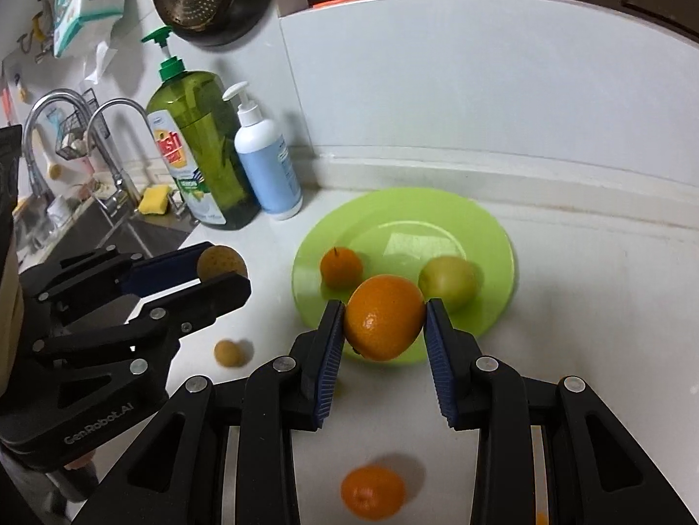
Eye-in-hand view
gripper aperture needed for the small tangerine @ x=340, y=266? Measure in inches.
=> 1.6 in
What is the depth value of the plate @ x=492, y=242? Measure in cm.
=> 29.3 cm
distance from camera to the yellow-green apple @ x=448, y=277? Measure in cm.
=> 23.4 cm
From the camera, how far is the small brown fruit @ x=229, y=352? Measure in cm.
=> 23.1 cm
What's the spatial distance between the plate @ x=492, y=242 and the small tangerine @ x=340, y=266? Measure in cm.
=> 15.3 cm
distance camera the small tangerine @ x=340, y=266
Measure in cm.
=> 27.3 cm
